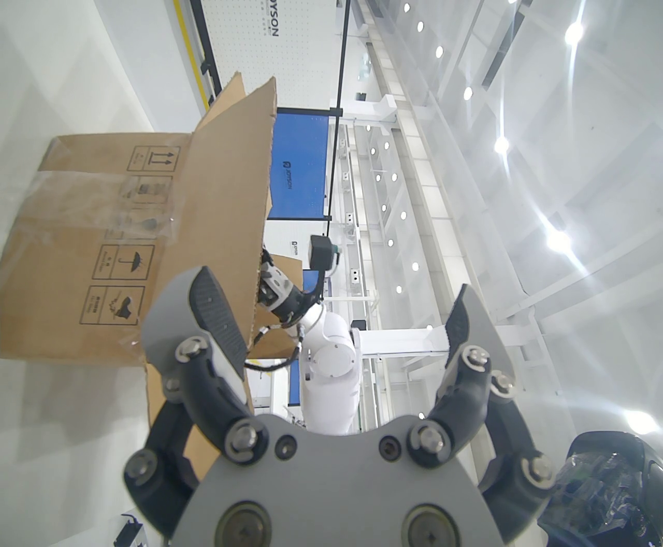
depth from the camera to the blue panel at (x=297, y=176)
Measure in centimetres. Maybe 282.5 cm.
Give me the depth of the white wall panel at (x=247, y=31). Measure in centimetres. It's 169.1 cm away.
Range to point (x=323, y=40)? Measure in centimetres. Point (x=323, y=40) sits about 176.1 cm away.
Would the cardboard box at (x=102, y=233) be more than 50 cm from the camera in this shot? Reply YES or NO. NO
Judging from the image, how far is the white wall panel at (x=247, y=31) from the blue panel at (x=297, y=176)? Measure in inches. 52.0 in
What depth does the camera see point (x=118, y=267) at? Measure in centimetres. It's about 22.3 cm away.
